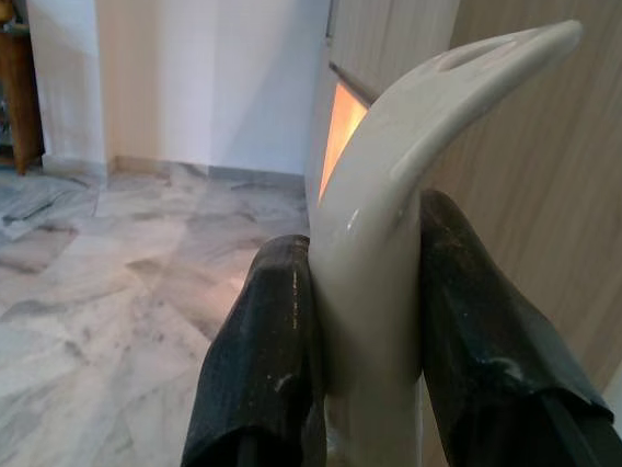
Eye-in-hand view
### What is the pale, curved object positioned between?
Two dark gripper fingers

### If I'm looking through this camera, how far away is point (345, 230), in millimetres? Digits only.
69

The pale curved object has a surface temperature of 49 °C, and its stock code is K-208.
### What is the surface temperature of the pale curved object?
49 °C

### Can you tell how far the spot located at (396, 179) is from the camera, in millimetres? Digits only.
66

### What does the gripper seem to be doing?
It seems to be gripping a glossy, pale, curved object.

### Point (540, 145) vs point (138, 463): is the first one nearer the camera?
yes

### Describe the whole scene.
Two dark gripper fingers are on either side of a glossy, off-white, curved object with an opening near its tip. Behind it are a marble-patterned floor, a white wall and a light wood-grain panel on the right. An orange glow shows beside the panel, and part of a brown wooden piece of furniture is at the far left.

